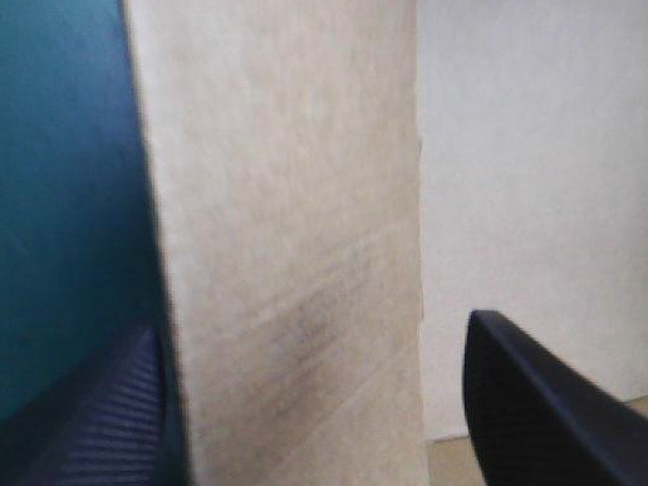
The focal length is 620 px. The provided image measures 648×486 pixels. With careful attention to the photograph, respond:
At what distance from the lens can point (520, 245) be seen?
0.248m

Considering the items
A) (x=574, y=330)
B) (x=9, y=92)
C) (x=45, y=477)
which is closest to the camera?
(x=45, y=477)

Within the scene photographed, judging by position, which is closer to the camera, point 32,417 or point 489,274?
point 32,417

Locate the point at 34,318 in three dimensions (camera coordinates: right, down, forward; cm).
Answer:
(-9.6, 2.5, 20.8)

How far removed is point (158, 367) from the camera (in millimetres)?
115

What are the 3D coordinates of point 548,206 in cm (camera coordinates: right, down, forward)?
(8.8, -1.5, 24.8)

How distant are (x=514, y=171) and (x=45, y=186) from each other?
0.557ft

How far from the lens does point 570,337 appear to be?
0.259 m

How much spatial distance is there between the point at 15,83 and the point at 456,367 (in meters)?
0.188

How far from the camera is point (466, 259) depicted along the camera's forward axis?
0.796ft

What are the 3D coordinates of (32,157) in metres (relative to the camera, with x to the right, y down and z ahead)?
(-0.095, -0.028, 0.200)

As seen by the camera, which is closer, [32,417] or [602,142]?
[32,417]

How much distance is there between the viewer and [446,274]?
24.2cm

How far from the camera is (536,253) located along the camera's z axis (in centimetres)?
25.0

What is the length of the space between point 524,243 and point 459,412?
7.1cm

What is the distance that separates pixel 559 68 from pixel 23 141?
19.6 cm

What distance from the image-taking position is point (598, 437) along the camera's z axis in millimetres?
78

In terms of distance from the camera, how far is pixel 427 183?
23.4cm

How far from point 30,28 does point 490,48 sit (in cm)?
16.0

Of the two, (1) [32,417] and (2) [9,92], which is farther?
(2) [9,92]

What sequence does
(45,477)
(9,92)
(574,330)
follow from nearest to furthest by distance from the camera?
1. (45,477)
2. (9,92)
3. (574,330)

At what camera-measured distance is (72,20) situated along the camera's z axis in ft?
0.640

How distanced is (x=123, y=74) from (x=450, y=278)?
0.140 m
